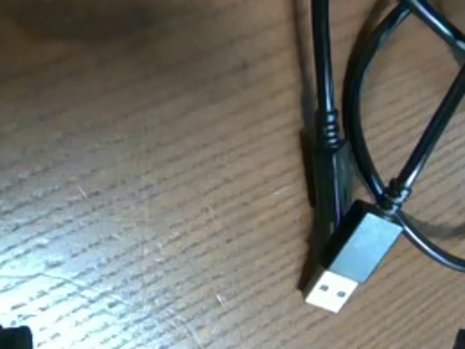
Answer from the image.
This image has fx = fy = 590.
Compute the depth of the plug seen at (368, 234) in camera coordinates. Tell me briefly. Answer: In this image, the depth of the plug seen at (368, 234) is roughly 165 millimetres.
